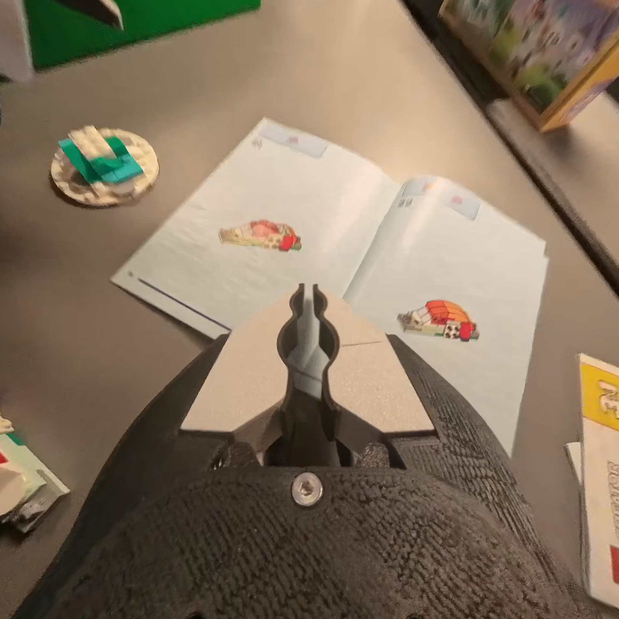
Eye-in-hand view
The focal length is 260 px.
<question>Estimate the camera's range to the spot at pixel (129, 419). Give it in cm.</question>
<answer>roughly 13.1cm</answer>
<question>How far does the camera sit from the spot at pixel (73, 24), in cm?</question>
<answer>roughly 19.4cm</answer>
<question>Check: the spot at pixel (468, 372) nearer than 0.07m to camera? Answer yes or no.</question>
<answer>no</answer>
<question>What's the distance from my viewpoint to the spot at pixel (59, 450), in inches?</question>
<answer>roughly 4.8in</answer>
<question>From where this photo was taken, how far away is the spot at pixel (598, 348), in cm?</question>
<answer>roughly 17.8cm</answer>
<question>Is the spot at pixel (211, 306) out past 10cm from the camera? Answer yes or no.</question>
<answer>yes</answer>
